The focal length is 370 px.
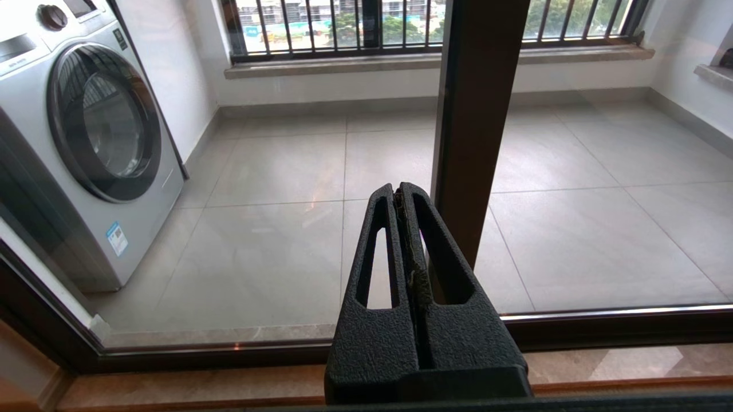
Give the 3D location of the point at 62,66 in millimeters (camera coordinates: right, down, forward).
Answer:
(-802, -370, 953)

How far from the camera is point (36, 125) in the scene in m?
0.881

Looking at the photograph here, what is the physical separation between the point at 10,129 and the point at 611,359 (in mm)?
1620

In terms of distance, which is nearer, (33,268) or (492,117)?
(492,117)

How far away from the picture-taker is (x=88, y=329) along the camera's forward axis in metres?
1.058

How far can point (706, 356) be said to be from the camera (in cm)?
101.7

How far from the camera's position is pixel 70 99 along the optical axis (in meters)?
0.977

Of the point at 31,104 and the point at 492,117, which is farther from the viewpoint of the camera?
the point at 31,104

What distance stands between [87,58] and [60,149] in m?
0.291

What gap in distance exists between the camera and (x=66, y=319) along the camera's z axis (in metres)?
0.959

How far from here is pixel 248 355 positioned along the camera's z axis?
1006 millimetres

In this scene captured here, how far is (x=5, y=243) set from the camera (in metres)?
0.818

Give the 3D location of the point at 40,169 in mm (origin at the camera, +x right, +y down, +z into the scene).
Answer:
(-825, -98, 915)

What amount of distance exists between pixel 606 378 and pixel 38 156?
156.2 centimetres

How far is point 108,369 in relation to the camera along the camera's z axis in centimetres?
104.1

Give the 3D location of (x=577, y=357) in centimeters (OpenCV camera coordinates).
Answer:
(58.2, 41.9, 102.2)

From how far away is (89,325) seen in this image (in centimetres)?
106.5

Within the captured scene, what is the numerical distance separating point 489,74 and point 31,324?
115.3 centimetres

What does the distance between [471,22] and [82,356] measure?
49.42 inches

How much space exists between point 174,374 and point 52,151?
0.669m
